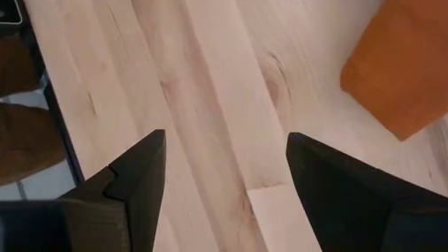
1. If the gripper were moved 30 millimeters forward, would its fingertips stop short of the orange cloth seen at (412, 72)?
yes
2. Horizontally, is the orange cloth seen at (412, 72) to the left or right of the gripper in the frame?
right
3. Which vertical direction in the frame moves the gripper away from the orange cloth seen at (412, 72)?
down
